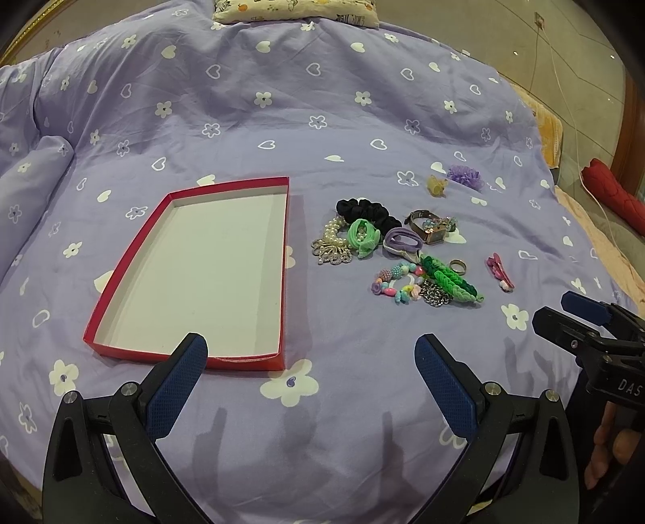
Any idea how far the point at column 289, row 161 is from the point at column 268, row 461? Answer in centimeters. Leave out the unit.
45.0
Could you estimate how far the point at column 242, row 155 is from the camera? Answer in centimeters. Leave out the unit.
45.0
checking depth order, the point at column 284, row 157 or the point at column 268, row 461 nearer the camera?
point at column 268, row 461
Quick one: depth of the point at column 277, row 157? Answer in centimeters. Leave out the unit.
44.2
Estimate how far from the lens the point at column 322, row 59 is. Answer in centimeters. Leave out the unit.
46.2
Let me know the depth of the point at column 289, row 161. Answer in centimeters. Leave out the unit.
43.6
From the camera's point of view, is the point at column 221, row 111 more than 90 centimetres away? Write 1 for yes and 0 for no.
0
